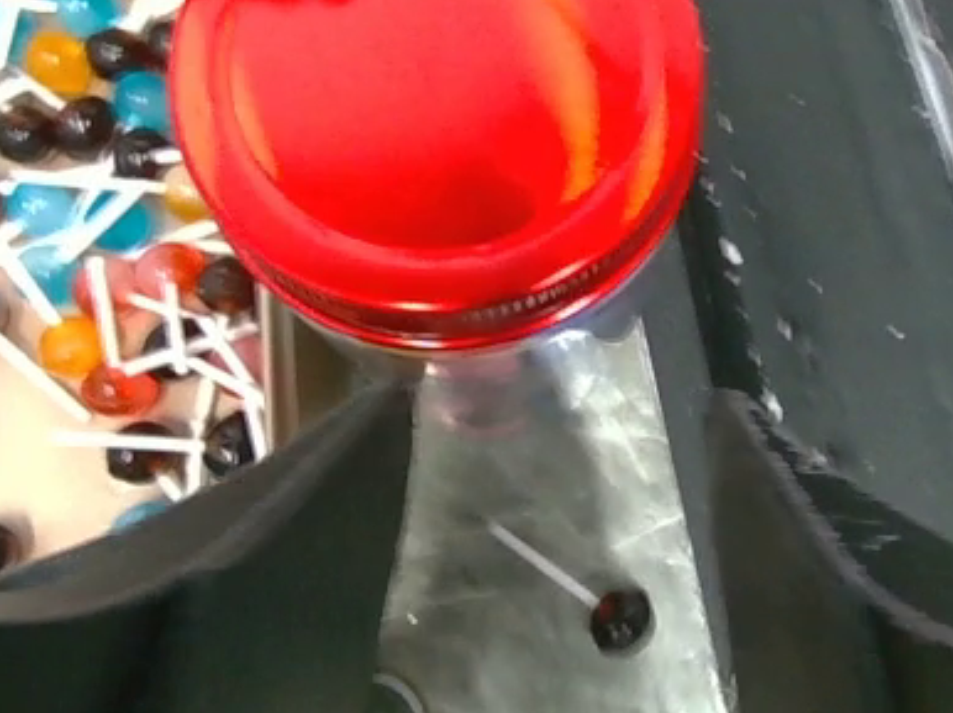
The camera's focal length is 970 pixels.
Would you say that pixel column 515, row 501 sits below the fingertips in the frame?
Yes.
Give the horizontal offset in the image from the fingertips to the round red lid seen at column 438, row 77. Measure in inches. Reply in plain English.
It comes to 0.5 inches left.
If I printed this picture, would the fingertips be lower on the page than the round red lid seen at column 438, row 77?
Yes.
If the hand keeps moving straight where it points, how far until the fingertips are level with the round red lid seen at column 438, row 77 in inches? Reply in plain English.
Still 0.6 inches.
